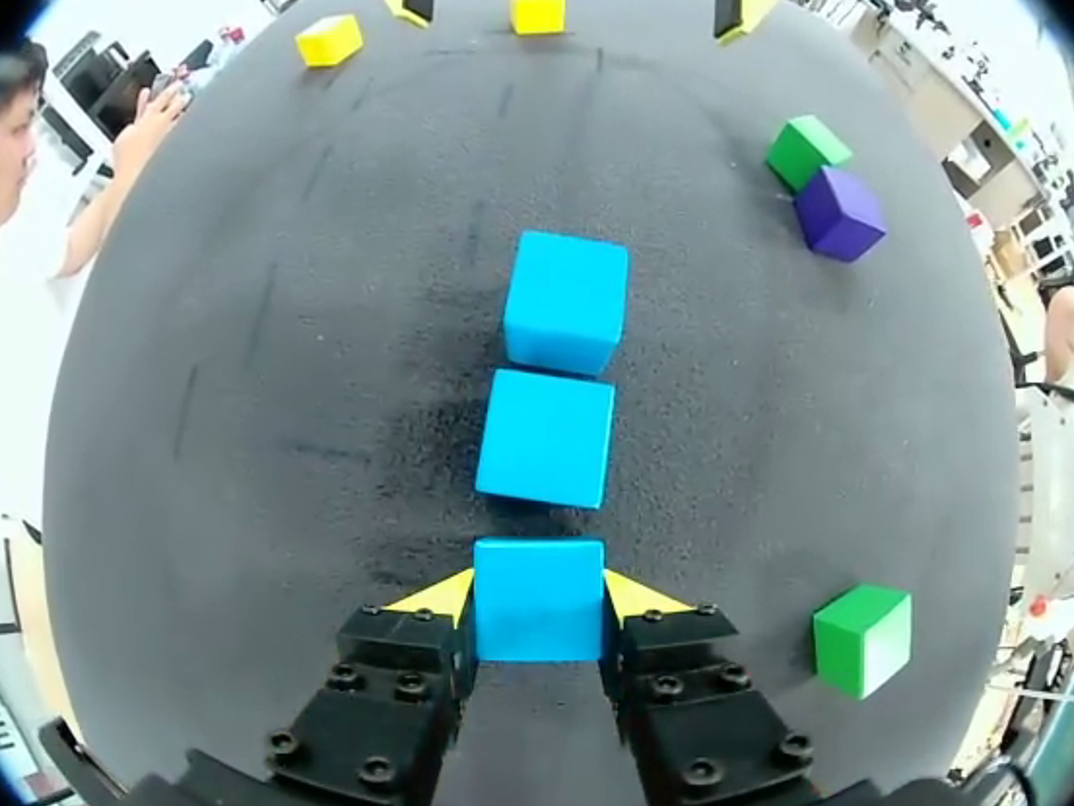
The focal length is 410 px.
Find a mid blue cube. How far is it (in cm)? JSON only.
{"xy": [546, 441], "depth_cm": 9.7}
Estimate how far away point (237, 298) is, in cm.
13.4
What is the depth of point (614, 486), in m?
0.124
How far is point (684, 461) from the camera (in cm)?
12.6
